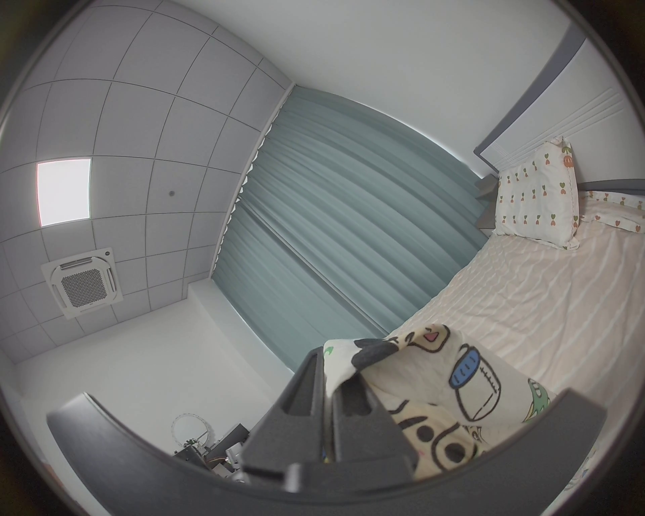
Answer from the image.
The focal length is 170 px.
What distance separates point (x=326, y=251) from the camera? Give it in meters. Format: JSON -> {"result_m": 1.798}
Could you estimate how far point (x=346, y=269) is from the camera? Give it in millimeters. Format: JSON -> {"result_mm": 1741}
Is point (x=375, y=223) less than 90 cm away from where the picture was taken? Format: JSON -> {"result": false}
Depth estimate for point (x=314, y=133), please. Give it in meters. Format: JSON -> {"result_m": 1.602}
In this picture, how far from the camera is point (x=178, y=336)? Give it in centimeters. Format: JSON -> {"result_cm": 210.4}
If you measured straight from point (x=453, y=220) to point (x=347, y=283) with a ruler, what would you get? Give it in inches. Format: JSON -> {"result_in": 45.5}
